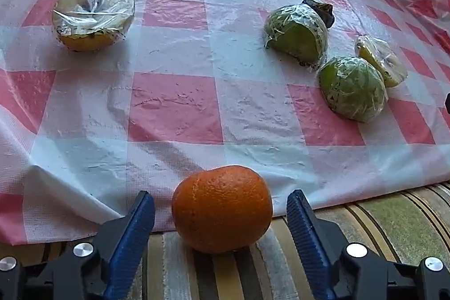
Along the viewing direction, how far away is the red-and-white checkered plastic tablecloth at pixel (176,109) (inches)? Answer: About 6.8in.
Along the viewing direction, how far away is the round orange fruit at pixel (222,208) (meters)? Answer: About 0.103m.
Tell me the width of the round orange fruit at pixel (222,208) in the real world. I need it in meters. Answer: About 0.042m.
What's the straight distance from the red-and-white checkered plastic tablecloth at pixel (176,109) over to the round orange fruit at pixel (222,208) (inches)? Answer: About 3.4in.
